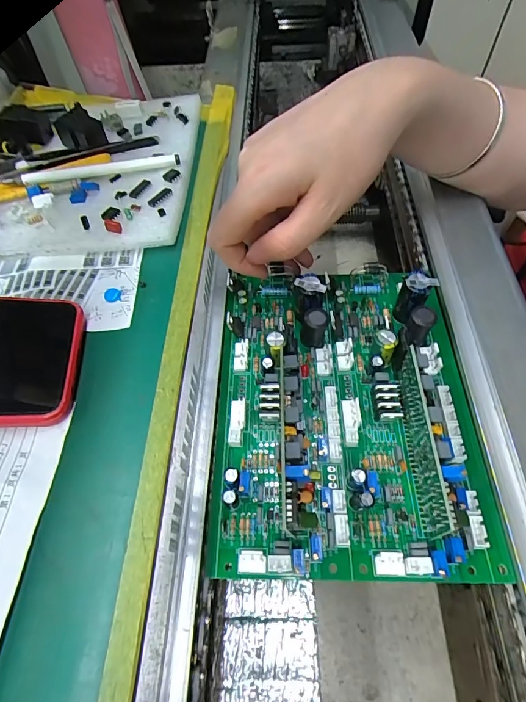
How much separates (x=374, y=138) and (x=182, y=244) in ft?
0.441

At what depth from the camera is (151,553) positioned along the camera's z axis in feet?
0.537

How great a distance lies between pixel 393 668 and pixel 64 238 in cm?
34.5

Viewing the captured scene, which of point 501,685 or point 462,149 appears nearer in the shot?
point 501,685

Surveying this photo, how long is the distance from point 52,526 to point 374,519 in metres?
0.149

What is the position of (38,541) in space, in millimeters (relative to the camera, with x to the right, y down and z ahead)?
(-101, 85, 176)

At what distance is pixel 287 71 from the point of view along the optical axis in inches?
22.33

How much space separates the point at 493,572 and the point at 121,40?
0.568 m

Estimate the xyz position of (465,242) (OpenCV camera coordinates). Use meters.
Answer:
(0.135, -0.073, 0.263)

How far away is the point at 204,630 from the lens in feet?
0.549

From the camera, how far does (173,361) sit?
0.215 metres

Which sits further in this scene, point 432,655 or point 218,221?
point 432,655

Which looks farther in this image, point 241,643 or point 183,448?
point 241,643

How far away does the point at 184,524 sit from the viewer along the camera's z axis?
0.182m

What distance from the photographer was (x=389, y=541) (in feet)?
0.587

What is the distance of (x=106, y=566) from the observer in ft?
0.549

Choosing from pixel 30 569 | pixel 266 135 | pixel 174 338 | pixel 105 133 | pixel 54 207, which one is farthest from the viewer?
pixel 105 133

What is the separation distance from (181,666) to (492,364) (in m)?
0.204

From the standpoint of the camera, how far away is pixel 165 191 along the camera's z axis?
276mm

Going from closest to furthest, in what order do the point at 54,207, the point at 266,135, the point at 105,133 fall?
the point at 266,135 → the point at 54,207 → the point at 105,133

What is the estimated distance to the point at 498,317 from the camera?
22.6 centimetres

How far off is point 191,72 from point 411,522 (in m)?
0.652

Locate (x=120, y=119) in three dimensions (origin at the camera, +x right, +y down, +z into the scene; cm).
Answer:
(-12.3, -19.9, 33.8)
